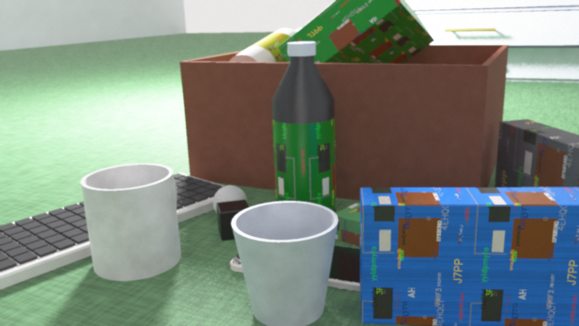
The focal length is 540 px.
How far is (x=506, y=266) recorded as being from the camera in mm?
389

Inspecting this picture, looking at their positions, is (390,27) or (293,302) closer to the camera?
(293,302)

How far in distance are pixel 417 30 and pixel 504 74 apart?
148 millimetres

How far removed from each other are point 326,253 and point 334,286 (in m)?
0.078

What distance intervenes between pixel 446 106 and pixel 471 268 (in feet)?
0.830

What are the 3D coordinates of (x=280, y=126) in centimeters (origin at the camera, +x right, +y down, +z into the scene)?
(-0.9, -3.9, 57.1)

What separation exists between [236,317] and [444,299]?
16.2 cm

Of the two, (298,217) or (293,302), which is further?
(298,217)

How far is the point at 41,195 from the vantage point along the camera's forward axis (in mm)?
737

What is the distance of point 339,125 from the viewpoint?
660mm

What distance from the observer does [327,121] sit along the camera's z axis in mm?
570

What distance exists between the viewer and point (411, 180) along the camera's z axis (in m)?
0.639

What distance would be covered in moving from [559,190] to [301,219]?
0.201m

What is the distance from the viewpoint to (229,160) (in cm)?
74.4

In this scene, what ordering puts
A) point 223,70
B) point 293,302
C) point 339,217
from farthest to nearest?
point 223,70
point 339,217
point 293,302

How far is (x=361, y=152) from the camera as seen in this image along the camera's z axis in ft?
2.156

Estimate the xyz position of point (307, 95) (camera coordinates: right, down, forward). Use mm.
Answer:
(19, -70, 556)

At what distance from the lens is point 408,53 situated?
0.853 meters

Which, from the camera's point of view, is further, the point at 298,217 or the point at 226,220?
the point at 226,220

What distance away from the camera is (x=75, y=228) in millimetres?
577

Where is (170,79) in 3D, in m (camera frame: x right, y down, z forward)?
(-0.430, -0.300, 1.936)

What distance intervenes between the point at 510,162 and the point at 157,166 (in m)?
0.419

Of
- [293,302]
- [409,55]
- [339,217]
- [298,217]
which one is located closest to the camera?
[293,302]
